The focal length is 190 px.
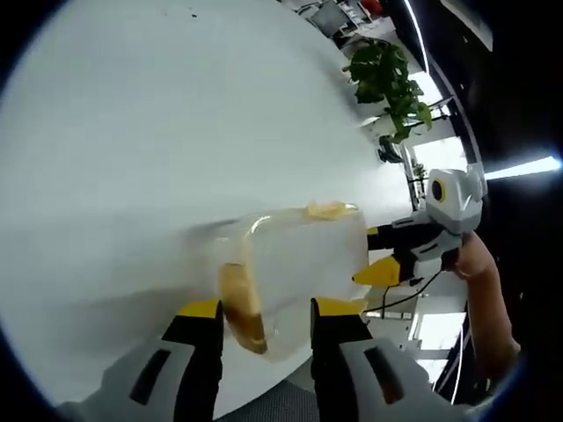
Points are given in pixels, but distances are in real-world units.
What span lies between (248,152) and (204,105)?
0.07 metres

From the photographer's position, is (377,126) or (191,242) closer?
(191,242)

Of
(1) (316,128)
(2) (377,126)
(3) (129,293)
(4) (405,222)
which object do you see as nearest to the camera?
(3) (129,293)

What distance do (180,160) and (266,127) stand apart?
0.400 ft

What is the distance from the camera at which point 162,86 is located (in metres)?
0.13

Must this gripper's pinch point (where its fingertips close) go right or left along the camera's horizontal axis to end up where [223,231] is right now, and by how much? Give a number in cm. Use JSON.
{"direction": "left", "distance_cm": 4.5}

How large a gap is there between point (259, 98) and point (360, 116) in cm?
46.9

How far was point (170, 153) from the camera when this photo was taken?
139 millimetres

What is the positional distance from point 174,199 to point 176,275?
0.06 m

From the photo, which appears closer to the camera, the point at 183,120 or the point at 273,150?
the point at 183,120

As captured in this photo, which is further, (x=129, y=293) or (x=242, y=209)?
(x=242, y=209)

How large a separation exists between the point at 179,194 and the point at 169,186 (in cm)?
1.1

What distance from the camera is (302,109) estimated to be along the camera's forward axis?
0.937ft

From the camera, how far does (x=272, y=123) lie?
23.0 centimetres

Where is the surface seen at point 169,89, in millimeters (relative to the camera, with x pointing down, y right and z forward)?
(-128, -110, 137)

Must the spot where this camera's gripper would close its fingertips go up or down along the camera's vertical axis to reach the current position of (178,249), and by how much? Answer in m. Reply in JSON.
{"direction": "up", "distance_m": 0.021}

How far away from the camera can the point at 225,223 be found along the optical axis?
170 mm

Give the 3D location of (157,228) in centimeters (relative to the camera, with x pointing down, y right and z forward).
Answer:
(1.2, -9.4, 12.7)

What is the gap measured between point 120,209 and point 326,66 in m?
0.63

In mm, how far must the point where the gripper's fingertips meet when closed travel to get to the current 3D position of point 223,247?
63

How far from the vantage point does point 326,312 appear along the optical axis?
3.35 inches

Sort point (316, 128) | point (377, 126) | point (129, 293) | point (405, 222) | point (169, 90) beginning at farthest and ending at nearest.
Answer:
1. point (377, 126)
2. point (316, 128)
3. point (405, 222)
4. point (169, 90)
5. point (129, 293)

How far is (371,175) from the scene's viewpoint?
48.1 cm

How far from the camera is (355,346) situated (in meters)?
0.05

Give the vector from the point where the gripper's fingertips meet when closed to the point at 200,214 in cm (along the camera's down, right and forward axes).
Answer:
(-5.0, -6.3, 3.0)

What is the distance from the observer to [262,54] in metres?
0.24

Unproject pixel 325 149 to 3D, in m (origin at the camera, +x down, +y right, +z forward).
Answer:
(-0.113, 0.088, 0.313)
